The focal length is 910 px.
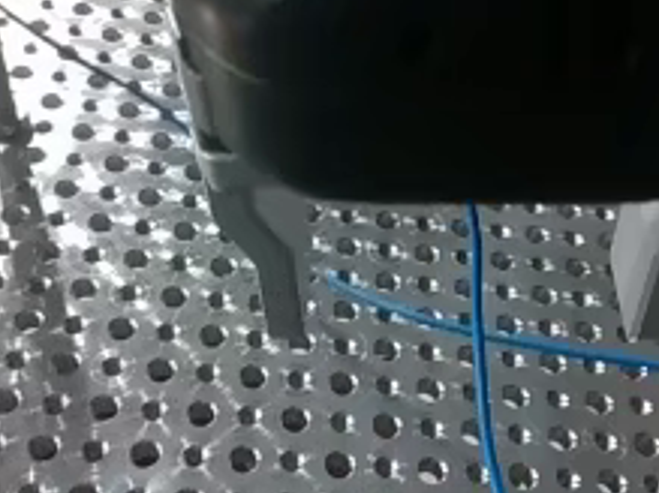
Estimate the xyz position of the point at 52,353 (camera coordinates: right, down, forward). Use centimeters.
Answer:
(-8.5, 3.3, 28.9)

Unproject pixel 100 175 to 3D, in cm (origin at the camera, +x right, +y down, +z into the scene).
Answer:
(-8.1, -2.5, 33.6)

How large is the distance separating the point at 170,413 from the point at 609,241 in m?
0.17

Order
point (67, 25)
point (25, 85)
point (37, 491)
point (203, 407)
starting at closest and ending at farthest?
1. point (37, 491)
2. point (203, 407)
3. point (25, 85)
4. point (67, 25)

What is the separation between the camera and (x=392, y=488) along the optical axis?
269 mm

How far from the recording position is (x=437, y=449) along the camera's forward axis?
0.28m

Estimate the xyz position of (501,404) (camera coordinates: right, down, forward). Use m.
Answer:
(0.055, 0.051, 0.290)

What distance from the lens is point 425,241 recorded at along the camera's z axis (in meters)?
0.33

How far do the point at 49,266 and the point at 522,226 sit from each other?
167 mm

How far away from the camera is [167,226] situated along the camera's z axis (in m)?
0.32

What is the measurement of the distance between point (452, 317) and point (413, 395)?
3.5 centimetres

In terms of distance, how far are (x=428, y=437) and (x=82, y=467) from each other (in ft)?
0.34

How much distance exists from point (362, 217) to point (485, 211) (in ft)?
0.16

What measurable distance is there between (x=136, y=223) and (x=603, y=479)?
0.18 meters

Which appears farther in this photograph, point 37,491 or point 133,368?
point 133,368

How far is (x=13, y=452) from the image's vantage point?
267 millimetres

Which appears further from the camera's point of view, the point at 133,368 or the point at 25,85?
the point at 25,85

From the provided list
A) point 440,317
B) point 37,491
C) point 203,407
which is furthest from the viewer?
point 440,317

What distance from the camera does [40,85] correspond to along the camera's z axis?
1.186 ft

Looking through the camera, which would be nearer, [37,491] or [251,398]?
[37,491]

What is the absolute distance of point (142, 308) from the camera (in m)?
0.30

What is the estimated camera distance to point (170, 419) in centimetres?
27.8

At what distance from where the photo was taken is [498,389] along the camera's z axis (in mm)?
293
